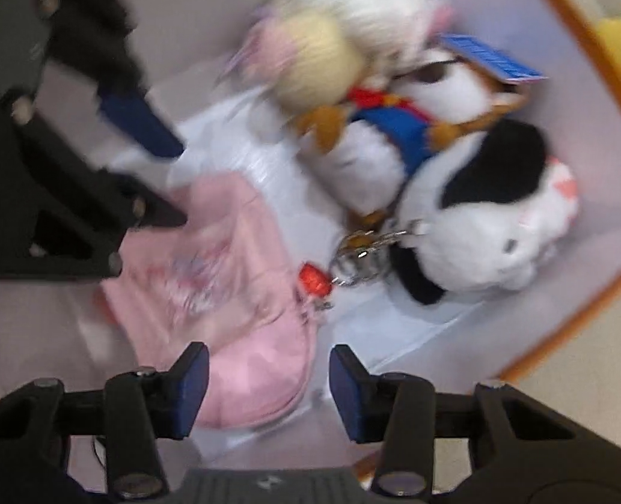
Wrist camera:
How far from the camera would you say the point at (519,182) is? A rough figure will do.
About 19 centimetres.
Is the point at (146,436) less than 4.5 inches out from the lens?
Yes.
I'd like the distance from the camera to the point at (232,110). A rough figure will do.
About 25 centimetres.
